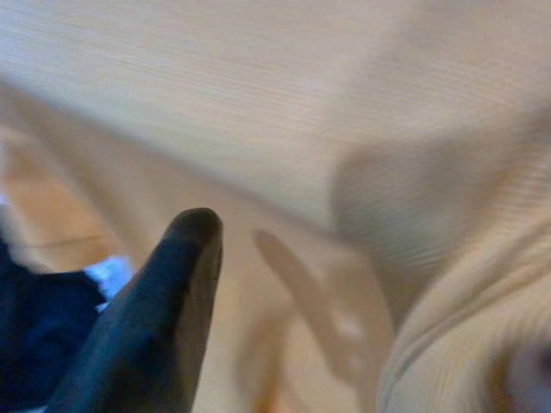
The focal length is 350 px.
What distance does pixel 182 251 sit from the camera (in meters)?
0.075

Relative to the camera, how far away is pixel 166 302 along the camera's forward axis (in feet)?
0.212

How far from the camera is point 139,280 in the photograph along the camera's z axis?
69 mm

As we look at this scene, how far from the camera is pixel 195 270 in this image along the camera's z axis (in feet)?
0.240

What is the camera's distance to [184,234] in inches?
3.18
